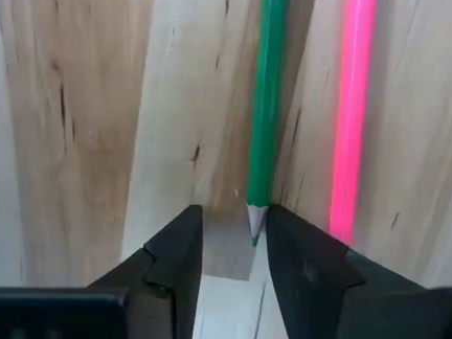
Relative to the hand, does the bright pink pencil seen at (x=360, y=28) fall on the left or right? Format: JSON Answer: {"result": "right"}
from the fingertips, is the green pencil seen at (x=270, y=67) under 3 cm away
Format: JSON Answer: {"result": false}
